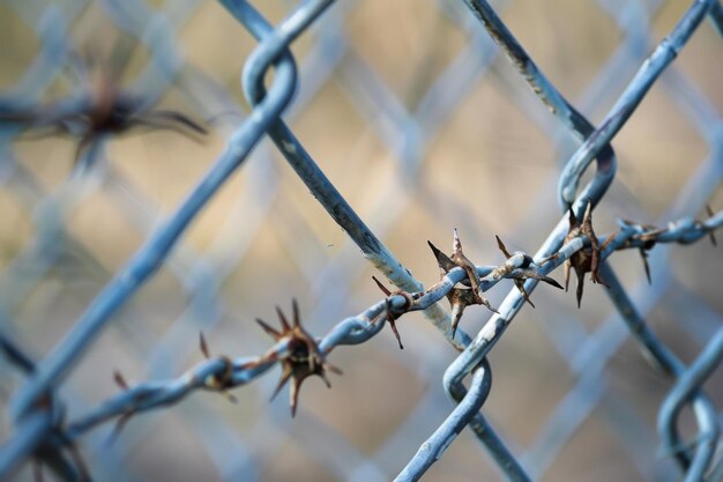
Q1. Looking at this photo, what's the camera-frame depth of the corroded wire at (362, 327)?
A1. 25.4 centimeters

